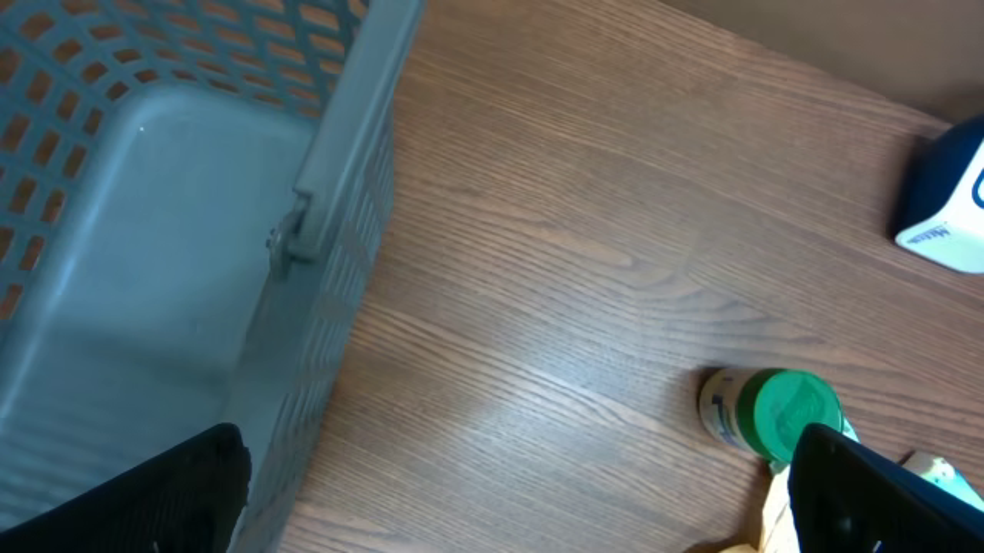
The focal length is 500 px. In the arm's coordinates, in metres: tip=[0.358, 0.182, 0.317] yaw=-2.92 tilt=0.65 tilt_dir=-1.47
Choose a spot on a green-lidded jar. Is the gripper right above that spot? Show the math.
Green-lidded jar: at (760, 404)
Where the gripper would land: (458, 390)
Gap right in the picture ≈ 0.174 m
Gap up in the picture ≈ -0.003 m
Picture right, in the arm's axes = (cos(yaw), sin(yaw)) = (cos(-2.92), sin(-2.92)) = (-0.976, -0.220)
Picture up, in the arm's axes = (-sin(yaw), cos(yaw)) = (0.220, -0.976)
Move = gap right × picture right + gap up × picture up = 0.174 × (-0.976, -0.220) + (-0.003) × (0.220, -0.976) = (-0.170, -0.035) m
New position = tip + move = (0.358, 0.182) + (-0.170, -0.035) = (0.188, 0.147) m
Distance to move = √((-0.170)² + (-0.035)²) = 0.174 m
Lined up (within 0.02 m)? 0.174 ≥ 0.02, so no
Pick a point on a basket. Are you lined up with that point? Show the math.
Basket: at (196, 115)
Where the gripper would land: (458, 390)
Gap right in the picture ≈ -0.228 m
Gap up in the picture ≈ 0.229 m
Picture right, in the arm's axes = (cos(yaw), sin(yaw)) = (cos(-2.92), sin(-2.92)) = (-0.976, -0.220)
Picture up, in the arm's axes = (-sin(yaw), cos(yaw)) = (0.220, -0.976)
Move = gap right × picture right + gap up × picture up = -0.228 × (-0.976, -0.220) + 0.229 × (0.220, -0.976) = (0.273, -0.173) m
New position = tip + move = (0.358, 0.182) + (0.273, -0.173) = (0.631, 0.009) m
Distance to move = √(0.273² + (-0.173)²) = 0.323 m
Lined up (within 0.02 m)? 0.323 ≥ 0.02, so no
